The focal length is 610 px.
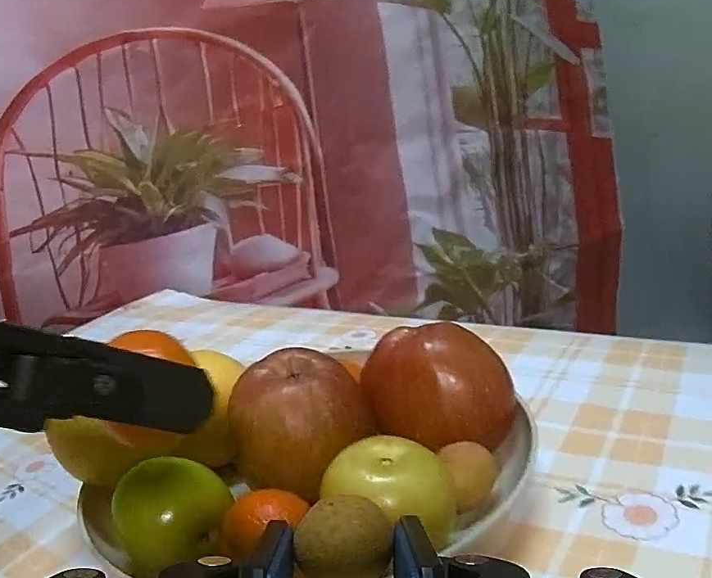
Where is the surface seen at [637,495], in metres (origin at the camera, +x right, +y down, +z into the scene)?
(0.115, 0.080, 0.219)

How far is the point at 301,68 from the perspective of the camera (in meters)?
0.727

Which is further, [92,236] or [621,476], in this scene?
[92,236]

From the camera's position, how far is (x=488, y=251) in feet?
2.886

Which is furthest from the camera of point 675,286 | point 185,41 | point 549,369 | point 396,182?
point 675,286

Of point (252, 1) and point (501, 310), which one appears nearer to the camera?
point (252, 1)

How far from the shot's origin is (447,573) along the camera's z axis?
0.098 m

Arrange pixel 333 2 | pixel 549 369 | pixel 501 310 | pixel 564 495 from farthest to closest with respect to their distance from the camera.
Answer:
pixel 501 310
pixel 333 2
pixel 549 369
pixel 564 495

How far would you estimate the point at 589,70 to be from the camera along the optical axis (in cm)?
88.1

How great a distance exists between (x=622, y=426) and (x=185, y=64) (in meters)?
0.615

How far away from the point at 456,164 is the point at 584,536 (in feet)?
2.264

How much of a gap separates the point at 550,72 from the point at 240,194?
49.9cm

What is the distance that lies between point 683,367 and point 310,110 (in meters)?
0.557

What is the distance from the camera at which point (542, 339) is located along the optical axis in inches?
15.58

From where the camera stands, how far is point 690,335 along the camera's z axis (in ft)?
4.554

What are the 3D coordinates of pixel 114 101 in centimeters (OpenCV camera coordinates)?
(-27.5, -22.6, 65.0)

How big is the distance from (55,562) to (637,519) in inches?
9.74

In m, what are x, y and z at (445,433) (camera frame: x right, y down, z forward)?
(0.035, 0.056, 0.232)

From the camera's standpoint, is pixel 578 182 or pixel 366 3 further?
pixel 578 182

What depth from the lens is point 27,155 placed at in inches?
24.55

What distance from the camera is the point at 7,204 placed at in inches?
24.64

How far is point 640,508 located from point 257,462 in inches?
5.99

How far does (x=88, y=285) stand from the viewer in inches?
26.95
